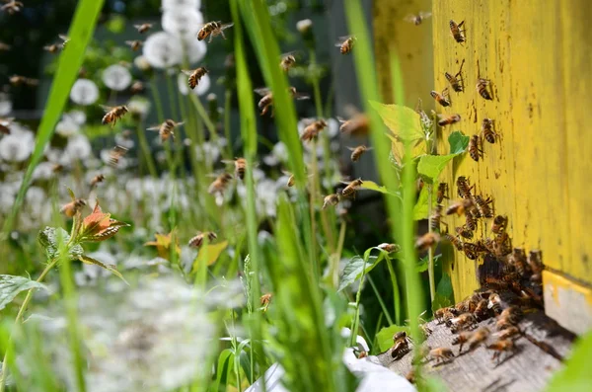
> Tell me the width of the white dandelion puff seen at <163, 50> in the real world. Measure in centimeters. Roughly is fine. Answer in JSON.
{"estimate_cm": 4}
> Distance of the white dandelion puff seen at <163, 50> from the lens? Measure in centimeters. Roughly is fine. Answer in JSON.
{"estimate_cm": 119}
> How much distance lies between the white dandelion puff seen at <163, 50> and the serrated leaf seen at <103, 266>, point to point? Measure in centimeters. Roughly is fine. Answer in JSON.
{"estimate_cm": 58}
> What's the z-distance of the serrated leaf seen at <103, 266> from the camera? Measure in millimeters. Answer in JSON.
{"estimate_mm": 647}
